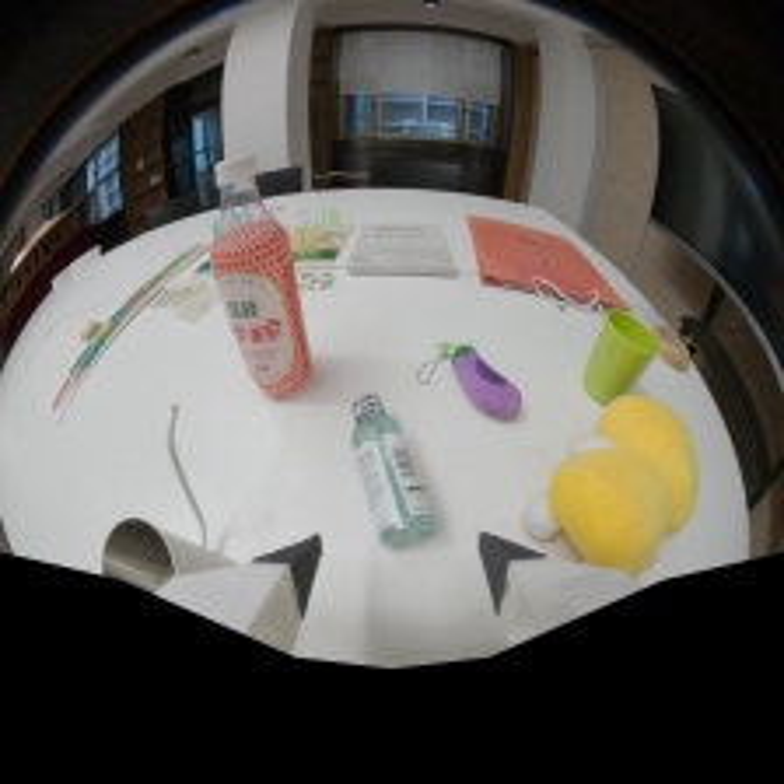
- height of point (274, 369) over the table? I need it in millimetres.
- 45 millimetres
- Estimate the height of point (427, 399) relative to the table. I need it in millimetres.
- 0 millimetres
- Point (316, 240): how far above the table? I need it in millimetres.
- 21 millimetres
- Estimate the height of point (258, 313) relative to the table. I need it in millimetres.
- 102 millimetres
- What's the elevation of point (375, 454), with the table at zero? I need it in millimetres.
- 39 millimetres
